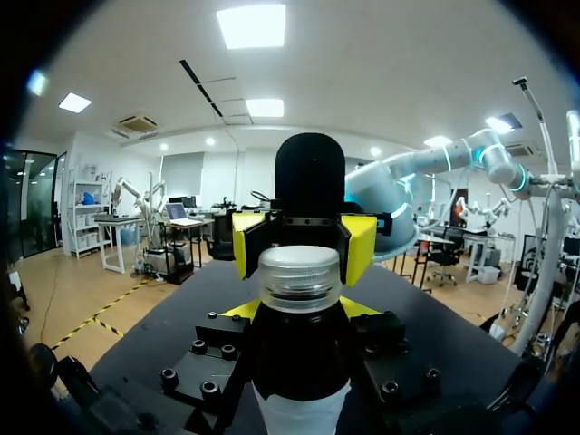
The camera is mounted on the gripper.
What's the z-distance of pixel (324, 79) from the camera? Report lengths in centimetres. 168.4 centimetres
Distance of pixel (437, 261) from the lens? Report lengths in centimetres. 261.1 centimetres
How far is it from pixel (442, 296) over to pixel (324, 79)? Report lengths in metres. 3.267 metres
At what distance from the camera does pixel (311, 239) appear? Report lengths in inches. 7.3 inches
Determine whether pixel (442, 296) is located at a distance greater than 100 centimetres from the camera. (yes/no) yes
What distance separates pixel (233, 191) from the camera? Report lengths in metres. 3.993 metres
